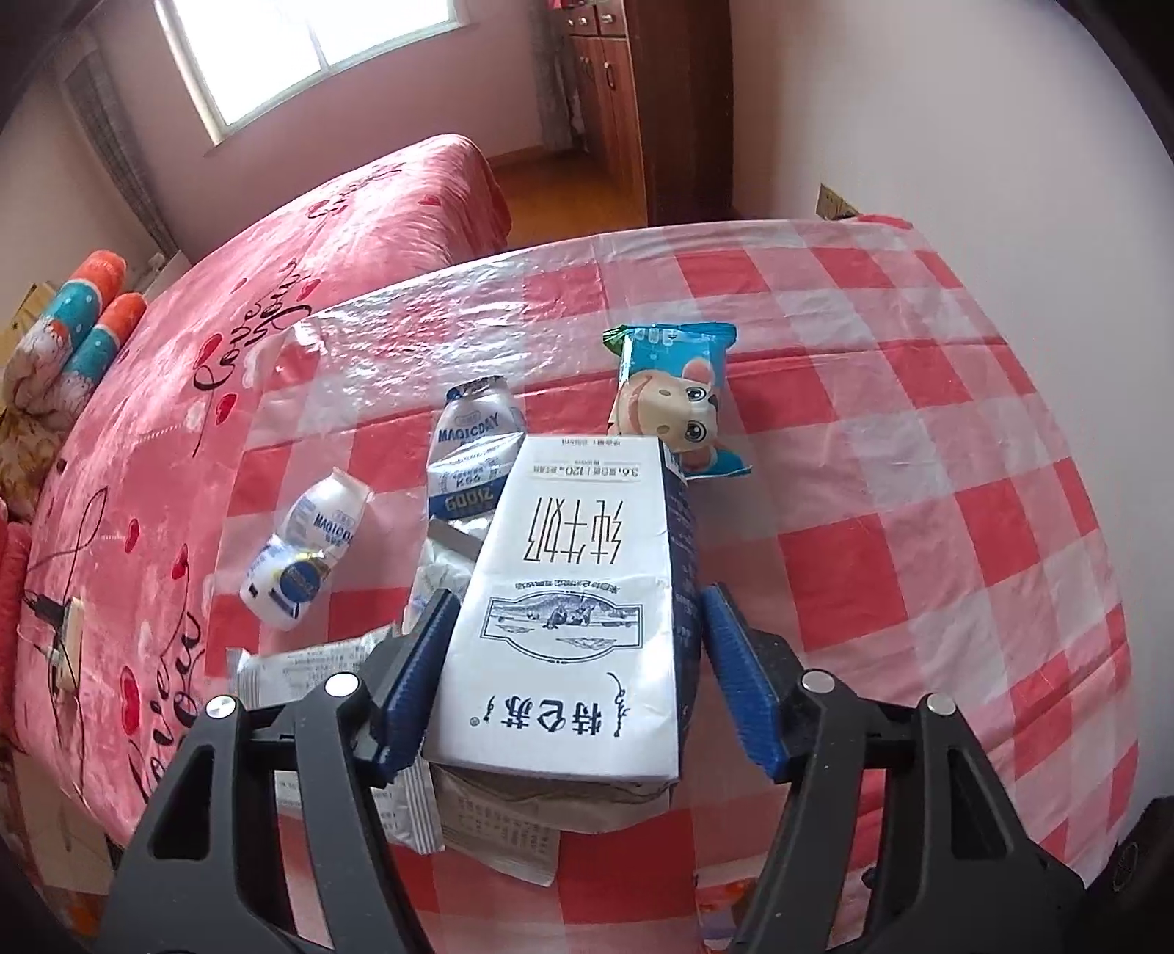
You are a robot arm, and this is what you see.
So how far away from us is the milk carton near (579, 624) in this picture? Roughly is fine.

10 centimetres or so.

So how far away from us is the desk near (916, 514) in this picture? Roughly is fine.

Looks like 18 centimetres.

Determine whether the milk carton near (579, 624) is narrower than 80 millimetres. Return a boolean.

true

